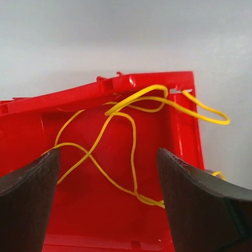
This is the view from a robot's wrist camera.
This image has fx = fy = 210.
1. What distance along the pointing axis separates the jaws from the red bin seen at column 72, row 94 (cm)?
about 2.8 centimetres
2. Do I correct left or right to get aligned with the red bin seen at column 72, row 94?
left
